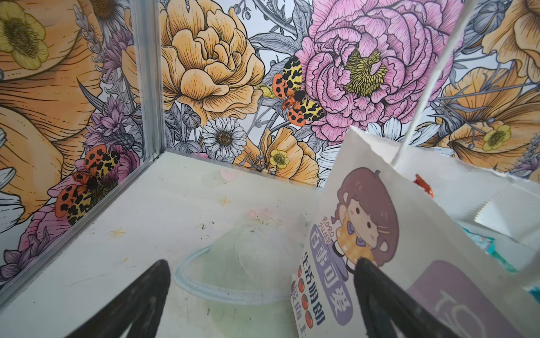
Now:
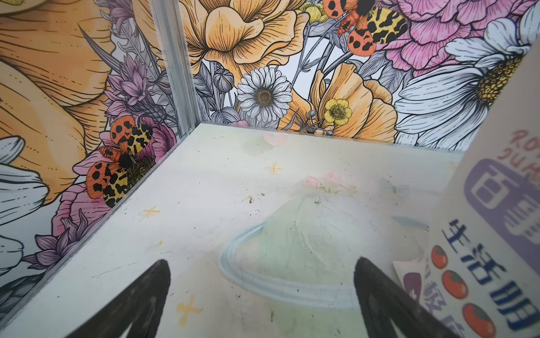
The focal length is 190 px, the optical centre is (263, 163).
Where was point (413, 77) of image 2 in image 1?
[328, 145]
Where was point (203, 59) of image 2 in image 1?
[176, 101]
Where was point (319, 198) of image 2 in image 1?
[254, 228]
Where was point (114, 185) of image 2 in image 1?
[78, 205]
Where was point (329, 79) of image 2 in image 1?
[274, 136]
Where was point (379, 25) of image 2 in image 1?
[307, 109]
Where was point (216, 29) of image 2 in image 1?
[190, 82]
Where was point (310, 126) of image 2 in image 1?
[258, 165]
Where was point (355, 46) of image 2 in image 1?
[292, 118]
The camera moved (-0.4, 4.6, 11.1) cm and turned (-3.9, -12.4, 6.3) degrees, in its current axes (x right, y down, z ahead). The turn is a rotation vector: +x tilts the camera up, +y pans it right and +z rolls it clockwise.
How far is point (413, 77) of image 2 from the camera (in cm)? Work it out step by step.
Match in image 1: (328, 145)
Lens distortion: small, but non-square pixels can throw off triangulation
Depth by eye ≈ 35.7 cm
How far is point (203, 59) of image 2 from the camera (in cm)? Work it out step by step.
Match in image 1: (176, 101)
Lens distortion: small, but non-square pixels can throw off triangulation
Depth by eye ≈ 42.4 cm
